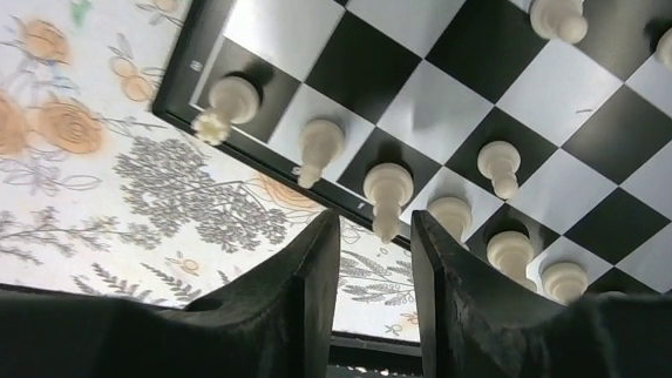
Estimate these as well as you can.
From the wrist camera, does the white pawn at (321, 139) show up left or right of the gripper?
Left

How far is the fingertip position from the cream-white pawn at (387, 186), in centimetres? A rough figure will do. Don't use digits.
Three centimetres

